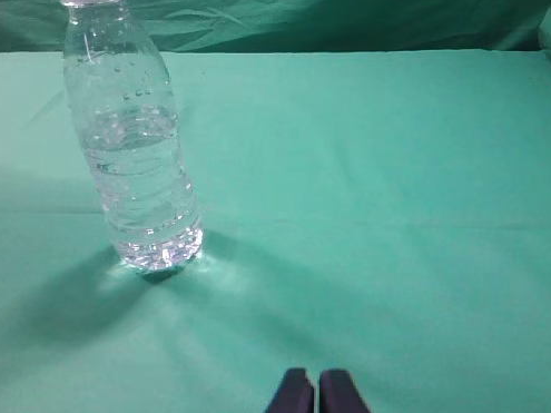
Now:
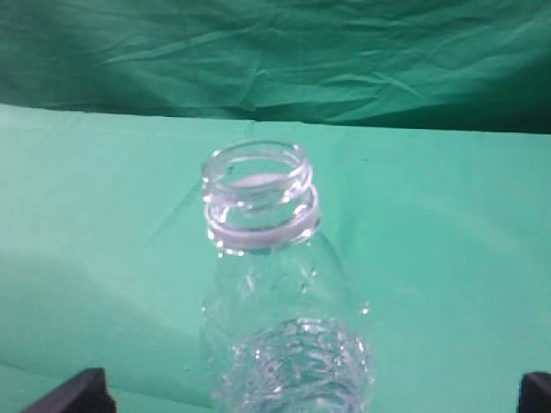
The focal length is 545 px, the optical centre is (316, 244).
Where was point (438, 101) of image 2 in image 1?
[260, 30]
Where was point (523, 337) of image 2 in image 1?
[303, 157]
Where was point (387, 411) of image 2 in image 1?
[210, 201]
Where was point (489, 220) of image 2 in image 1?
[291, 101]
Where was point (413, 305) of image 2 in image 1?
[233, 149]
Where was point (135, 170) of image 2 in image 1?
[1, 88]
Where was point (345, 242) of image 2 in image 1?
[185, 121]
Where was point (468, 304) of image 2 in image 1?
[270, 145]
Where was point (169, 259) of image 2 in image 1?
[39, 140]
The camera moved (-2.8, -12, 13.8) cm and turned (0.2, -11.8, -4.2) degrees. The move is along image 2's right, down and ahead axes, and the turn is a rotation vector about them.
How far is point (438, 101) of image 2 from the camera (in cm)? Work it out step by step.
Match in image 1: (260, 30)
Lens distortion: small
Without the rotation = (260, 30) rotated by (-0.2, 11.8, 4.2) degrees = (388, 32)
Parallax in y = 32 - 101 = -69 px
Pixels from centre = 32 - 244 = -212 px
Depth = (focal length * move down - pixels from centre * move ahead) / parallax = (545 * (-12) - (-212) * 13.8) / (-69) = (-6540 - (-2925.6)) / (-69) = -3614.4 / (-69) = 52.4 cm
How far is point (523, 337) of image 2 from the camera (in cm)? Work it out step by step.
Match in image 1: (303, 157)
Lens distortion: small
Without the rotation = (303, 157) rotated by (-0.2, 11.8, 4.2) degrees = (423, 161)
Parallax in y = 161 - 337 = -176 px
Pixels from centre = 161 - 244 = -83 px
Depth = (focal length * move down - pixels from centre * move ahead) / parallax = (545 * (-12) - (-83) * 13.8) / (-176) = (-6540 - (-1145.4)) / (-176) = -5394.6 / (-176) = 30.7 cm
